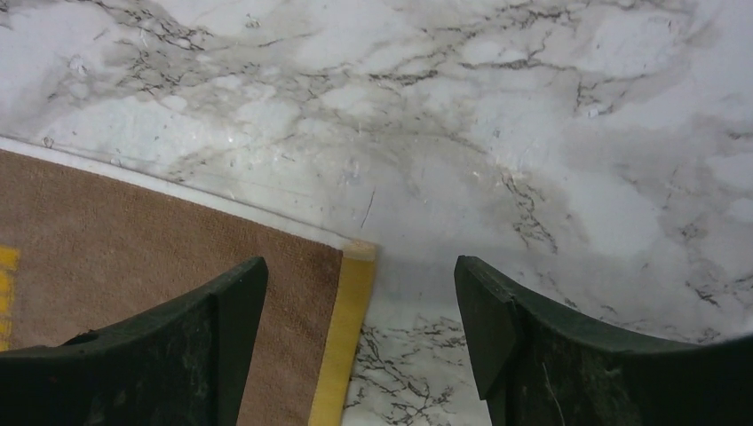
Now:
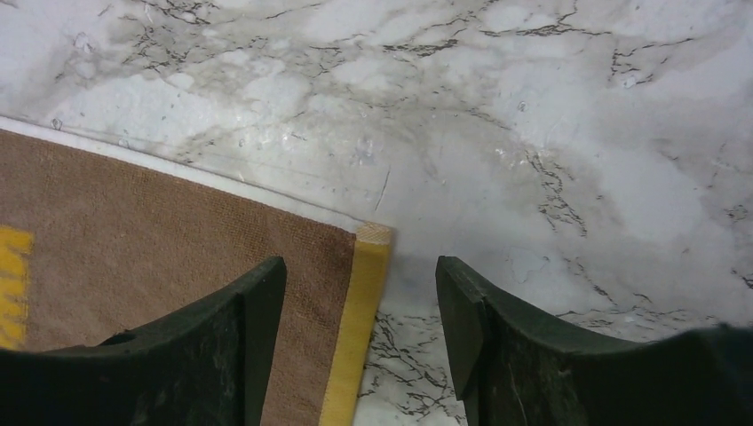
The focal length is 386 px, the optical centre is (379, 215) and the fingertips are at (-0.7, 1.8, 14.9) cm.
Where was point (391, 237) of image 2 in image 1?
[376, 253]
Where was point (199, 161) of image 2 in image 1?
[190, 180]
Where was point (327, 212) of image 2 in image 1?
[315, 230]
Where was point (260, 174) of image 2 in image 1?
[251, 193]
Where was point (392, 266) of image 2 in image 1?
[377, 281]
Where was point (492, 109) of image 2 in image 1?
[470, 135]
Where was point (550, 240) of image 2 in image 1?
[524, 256]
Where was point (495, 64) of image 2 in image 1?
[473, 93]
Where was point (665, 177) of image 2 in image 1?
[626, 198]
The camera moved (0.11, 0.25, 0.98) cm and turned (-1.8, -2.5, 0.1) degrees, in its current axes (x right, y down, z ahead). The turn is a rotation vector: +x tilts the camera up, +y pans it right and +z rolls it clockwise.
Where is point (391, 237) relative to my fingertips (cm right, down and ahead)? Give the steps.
Same point in image 1: (376, 253)
Lens distortion: small
Without the rotation = (376, 253) rotated by (1.8, 2.5, -0.1) degrees = (393, 241)
Disparity in y = 241 - 237 = 4 px, too small to triangulate
Estimated depth ≈ 17.4 cm
Right of the camera = (x - centre x) × depth / focal length = (391 - 379) × 17.4 / 386 = 0.5 cm
Down from the camera = (y - centre y) × depth / focal length = (237 - 215) × 17.4 / 386 = 1.0 cm
Offset = (right, down, depth) - fingertips = (0.5, 1.0, 17.4) - (-0.7, 1.8, 14.9) = (1.2, -0.8, 2.5) cm
Between the fingers? no
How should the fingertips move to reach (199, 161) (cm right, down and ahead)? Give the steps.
Same point in image 1: (190, 180)
Lens distortion: small
Without the rotation = (190, 180) rotated by (1.8, 2.5, -0.1) degrees = (210, 169)
Disparity in x = 210 - 199 = 11 px
Pixels from centre = 210 - 379 = -169 px
Depth = (focal length × move right - pixels from centre × move ahead) / disparity = (386 × 0.11 - (-169) × 0.98) / 11 = (42.46 - (-165.62)) / 11 = 208.08 / 11 = 18.9 cm
Right of the camera = (x - centre x) × depth / focal length = (199 - 379) × 18.9 / 386 = -8.8 cm
Down from the camera = (y - centre y) × depth / focal length = (161 - 215) × 18.9 / 386 = -2.6 cm
Offset = (right, down, depth) - fingertips = (-8.8, -2.6, 18.9) - (-0.7, 1.8, 14.9) = (-8.1, -4.4, 4.0) cm
Between the fingers? no
